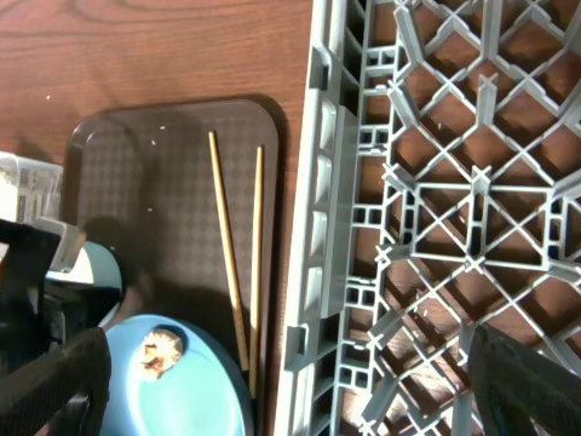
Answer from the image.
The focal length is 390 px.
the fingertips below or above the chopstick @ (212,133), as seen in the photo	below
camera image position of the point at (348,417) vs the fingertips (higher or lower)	lower
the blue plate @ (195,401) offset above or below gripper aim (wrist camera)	26.1 cm down
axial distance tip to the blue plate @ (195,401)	20.8 cm
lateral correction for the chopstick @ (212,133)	left
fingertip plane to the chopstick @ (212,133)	32.9 cm
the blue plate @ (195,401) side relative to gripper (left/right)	left
